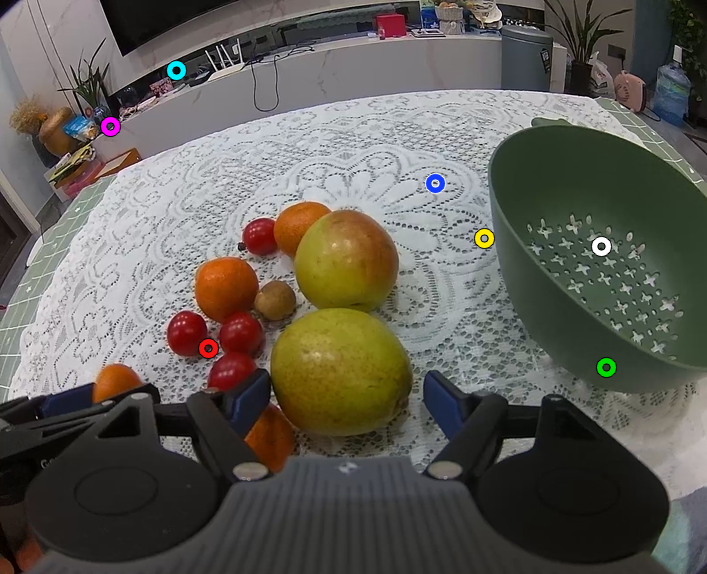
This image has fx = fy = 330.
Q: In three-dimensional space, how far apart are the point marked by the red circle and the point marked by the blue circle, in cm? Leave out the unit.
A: 24.4
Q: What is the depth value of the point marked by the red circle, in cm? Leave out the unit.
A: 22.5
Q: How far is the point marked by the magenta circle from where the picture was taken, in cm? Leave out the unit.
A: 147.7
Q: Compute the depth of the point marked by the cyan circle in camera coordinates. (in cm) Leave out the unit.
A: 145.4
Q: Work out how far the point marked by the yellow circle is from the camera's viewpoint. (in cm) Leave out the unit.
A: 24.1
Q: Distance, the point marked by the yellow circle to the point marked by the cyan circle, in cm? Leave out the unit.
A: 214.3
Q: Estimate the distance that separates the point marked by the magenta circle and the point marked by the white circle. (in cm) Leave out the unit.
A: 237.6
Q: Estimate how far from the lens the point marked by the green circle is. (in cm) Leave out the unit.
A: 10.9
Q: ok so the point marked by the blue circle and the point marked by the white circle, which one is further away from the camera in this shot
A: point marked by the blue circle
